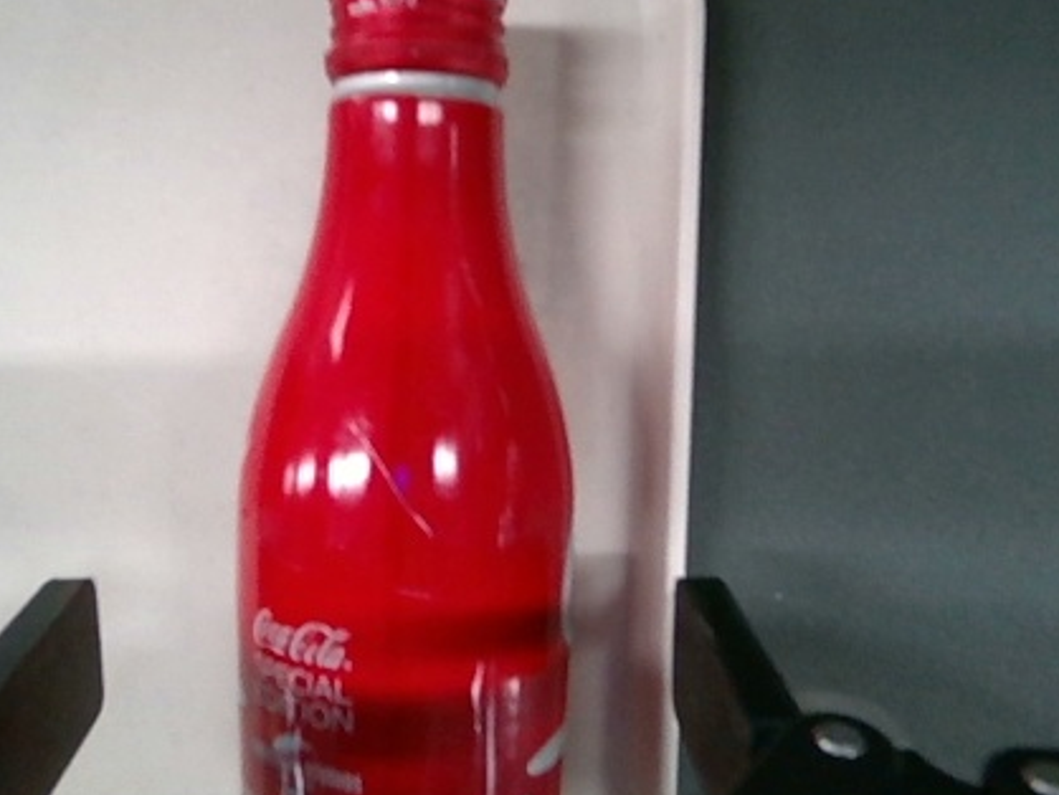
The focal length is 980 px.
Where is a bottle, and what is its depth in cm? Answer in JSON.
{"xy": [406, 487], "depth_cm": 14.6}
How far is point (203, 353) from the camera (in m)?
0.199
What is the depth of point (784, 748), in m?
0.095
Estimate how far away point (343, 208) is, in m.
0.161
